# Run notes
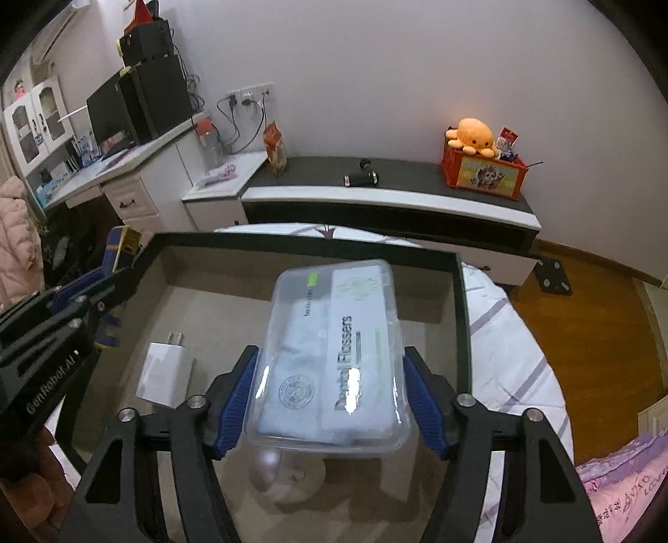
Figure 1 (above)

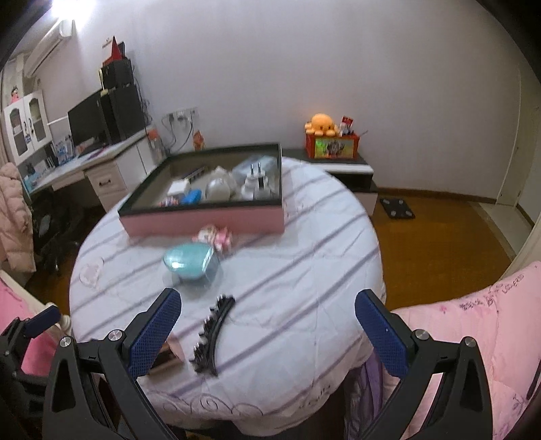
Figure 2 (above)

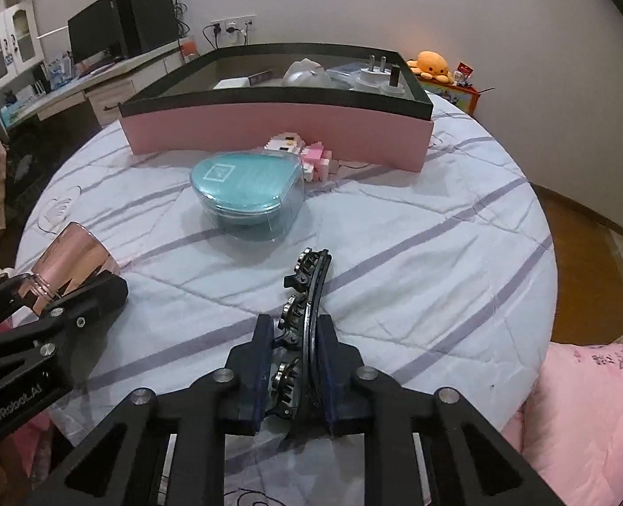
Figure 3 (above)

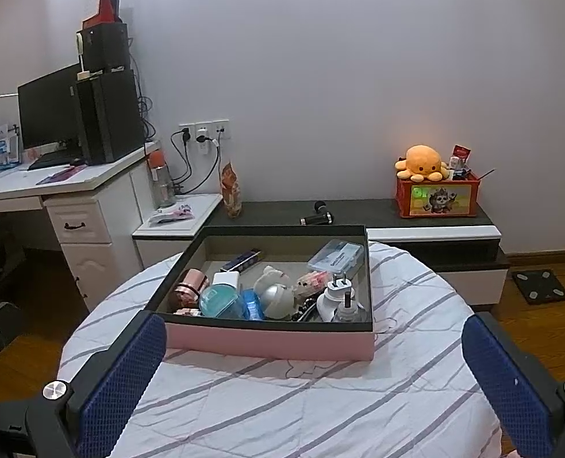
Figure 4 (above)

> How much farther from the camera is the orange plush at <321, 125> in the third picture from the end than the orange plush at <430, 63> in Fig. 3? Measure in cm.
24.1
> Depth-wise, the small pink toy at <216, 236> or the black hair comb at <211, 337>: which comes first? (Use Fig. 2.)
black hair comb
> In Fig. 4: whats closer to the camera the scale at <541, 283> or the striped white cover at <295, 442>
striped white cover
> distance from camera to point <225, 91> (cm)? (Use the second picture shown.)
113.6
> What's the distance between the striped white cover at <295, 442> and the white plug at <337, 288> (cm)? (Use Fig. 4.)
19.0
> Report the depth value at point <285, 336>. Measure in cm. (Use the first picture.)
11.0
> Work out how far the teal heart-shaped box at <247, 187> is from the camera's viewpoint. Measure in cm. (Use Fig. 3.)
14.5
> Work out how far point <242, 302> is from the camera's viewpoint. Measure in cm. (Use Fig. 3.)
13.1
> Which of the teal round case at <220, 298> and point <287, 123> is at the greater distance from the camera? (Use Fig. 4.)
point <287, 123>
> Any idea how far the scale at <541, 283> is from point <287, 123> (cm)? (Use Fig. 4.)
146.4
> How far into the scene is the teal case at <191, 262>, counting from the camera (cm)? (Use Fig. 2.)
23.7
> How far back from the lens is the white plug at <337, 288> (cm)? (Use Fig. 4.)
42.0
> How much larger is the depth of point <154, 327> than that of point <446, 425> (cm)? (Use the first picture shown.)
15.1
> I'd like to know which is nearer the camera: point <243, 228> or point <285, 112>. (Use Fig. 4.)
point <243, 228>
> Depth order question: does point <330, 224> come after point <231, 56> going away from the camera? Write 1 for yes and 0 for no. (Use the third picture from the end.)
0
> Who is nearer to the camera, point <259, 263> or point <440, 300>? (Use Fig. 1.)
point <440, 300>
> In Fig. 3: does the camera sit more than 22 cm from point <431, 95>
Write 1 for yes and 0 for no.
1
